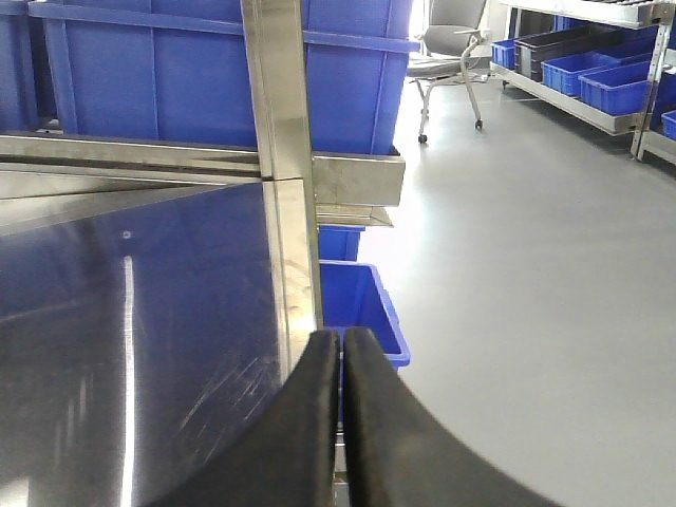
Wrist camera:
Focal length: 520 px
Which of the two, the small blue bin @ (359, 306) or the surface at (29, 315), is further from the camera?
The small blue bin @ (359, 306).

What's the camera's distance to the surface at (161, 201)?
Roughly 0.6 meters.

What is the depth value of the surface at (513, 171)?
Roughly 2.9 meters.

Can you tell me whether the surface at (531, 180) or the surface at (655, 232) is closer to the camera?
The surface at (655, 232).

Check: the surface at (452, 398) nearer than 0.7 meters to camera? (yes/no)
No.

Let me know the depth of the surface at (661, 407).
Roughly 1.3 meters.

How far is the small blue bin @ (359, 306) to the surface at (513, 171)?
Roughly 1.8 meters.

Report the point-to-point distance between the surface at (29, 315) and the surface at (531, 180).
Roughly 2.7 meters.

